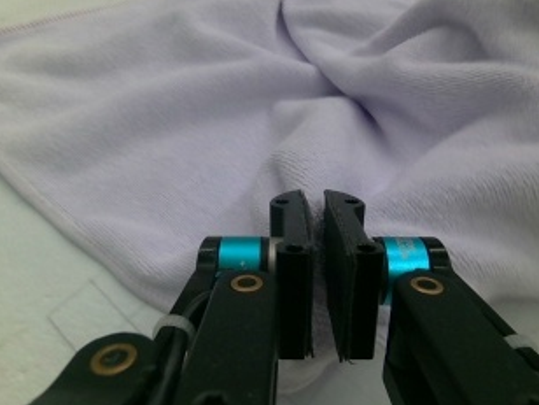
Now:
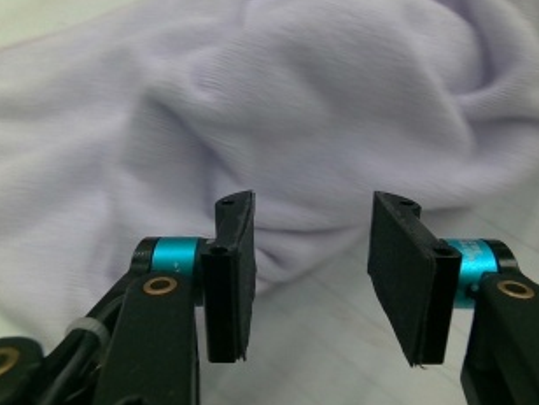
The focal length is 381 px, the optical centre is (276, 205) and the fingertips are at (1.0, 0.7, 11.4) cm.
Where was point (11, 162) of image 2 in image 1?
[71, 111]
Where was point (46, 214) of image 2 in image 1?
[105, 156]
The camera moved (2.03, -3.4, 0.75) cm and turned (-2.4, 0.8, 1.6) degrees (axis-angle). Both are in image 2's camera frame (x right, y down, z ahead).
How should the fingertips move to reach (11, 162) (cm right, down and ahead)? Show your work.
Same point in image 1: (71, 111)
Lens distortion: small
Corrected for the turn = (71, 111) rotated by (2.4, -0.8, -1.6) degrees = (59, 99)
Parallax in y = 99 - 162 = -63 px
Pixels from centre = 99 - 205 = -106 px
Depth = (focal length * move down - pixels from centre * move ahead) / parallax = (381 * (-3.4) - (-106) * 0.75) / (-63) = (-1295.4 - (-79.5)) / (-63) = -1215.9 / (-63) = 19.3 cm
Right of the camera ~ -13.6 cm
Down from the camera ~ -2.2 cm
From the fingertips = (right, down, depth) - fingertips = (-13.6, -2.2, 19.3) - (1.0, 0.7, 11.4) = (-14.6, -2.9, 7.9) cm
Would the fingertips close on that exact spot? no
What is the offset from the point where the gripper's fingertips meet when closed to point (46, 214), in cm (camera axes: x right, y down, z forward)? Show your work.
Same point in image 1: (105, 156)
Lens distortion: small
Corrected for the turn = (105, 156) rotated by (2.4, -0.8, -1.6) degrees = (96, 144)
Parallax in y = 144 - 214 = -70 px
Pixels from centre = 144 - 205 = -61 px
Depth = (focal length * move down - pixels from centre * move ahead) / parallax = (381 * (-3.4) - (-61) * 0.75) / (-70) = (-1295.4 - (-45.75)) / (-70) = -1249.65 / (-70) = 17.9 cm
Right of the camera = (x - centre x) * depth / focal length = (46 - 276) * 17.9 / 381 = -10.8 cm
Down from the camera = (y - centre y) * depth / focal length = (214 - 205) * 17.9 / 381 = 0.4 cm
From the fingertips = (right, down, depth) - fingertips = (-10.8, 0.4, 17.9) - (1.0, 0.7, 11.4) = (-11.8, -0.3, 6.5) cm
Would the fingertips close on that exact spot? no
